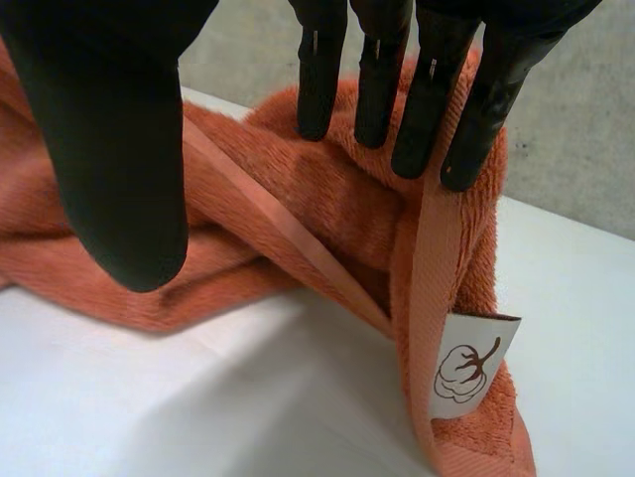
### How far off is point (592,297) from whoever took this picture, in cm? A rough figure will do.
42 cm.

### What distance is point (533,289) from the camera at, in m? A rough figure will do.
0.42 m.

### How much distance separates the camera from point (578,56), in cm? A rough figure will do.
51 cm.

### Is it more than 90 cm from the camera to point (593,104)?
Nope.

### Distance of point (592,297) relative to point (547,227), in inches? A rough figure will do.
5 in.

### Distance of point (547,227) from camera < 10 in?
Nope.

